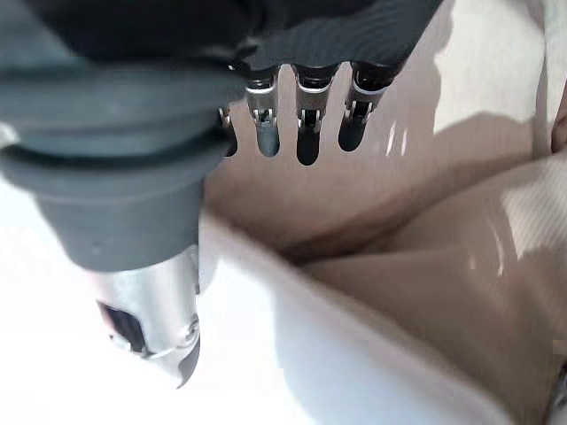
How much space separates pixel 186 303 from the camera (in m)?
0.085

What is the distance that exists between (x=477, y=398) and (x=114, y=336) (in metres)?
0.152

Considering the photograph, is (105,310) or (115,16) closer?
(115,16)

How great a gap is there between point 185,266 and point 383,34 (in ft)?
0.271

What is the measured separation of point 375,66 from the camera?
97mm

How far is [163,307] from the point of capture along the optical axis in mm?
79

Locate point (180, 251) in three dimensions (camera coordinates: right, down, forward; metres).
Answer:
(-0.024, 0.007, 0.073)

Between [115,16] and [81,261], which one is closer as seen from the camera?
[115,16]

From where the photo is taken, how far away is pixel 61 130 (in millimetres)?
51

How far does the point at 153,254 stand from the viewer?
0.226ft

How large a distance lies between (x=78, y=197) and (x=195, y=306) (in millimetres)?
50

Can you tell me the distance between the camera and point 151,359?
88 mm

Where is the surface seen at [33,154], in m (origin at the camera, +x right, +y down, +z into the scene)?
(-0.046, -0.014, 0.054)

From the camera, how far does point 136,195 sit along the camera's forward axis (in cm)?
5.8

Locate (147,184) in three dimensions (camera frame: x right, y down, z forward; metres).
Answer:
(-0.025, -0.008, 0.058)

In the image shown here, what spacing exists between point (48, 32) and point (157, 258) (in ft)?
0.156

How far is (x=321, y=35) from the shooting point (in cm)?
7.2

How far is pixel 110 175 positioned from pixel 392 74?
0.354 ft

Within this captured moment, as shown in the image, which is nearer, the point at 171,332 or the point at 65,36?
the point at 65,36

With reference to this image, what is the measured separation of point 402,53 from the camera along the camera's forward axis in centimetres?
8.6
